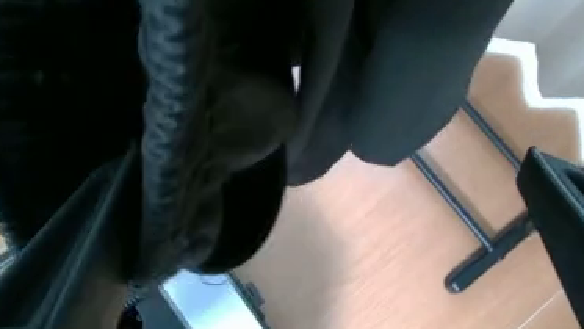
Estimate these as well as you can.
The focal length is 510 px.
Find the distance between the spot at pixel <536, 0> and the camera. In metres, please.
0.934 metres.
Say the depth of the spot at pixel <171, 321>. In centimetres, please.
79.1 centimetres.
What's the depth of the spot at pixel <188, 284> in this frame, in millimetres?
800 millimetres.
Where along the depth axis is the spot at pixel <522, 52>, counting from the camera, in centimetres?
111.0 centimetres.
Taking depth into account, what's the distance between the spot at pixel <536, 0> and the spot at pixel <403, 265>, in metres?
0.566 metres.
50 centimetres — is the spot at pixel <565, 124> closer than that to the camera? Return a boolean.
False
